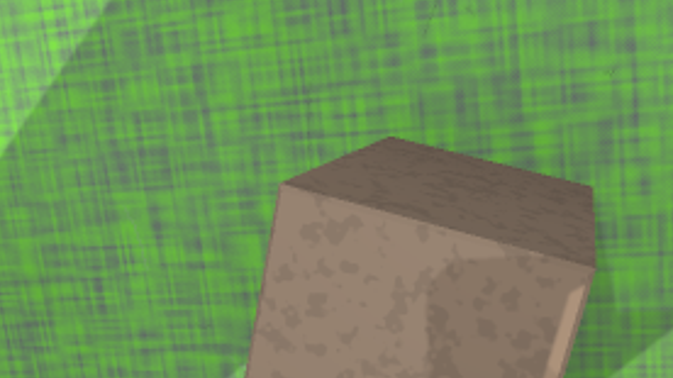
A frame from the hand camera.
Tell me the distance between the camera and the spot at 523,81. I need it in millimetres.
Somewhere near 172 millimetres.
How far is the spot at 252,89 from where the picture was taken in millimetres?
The depth is 191 millimetres.
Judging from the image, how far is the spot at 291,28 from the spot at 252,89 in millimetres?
I get 17 millimetres.
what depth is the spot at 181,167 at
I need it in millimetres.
It's 200 millimetres away.
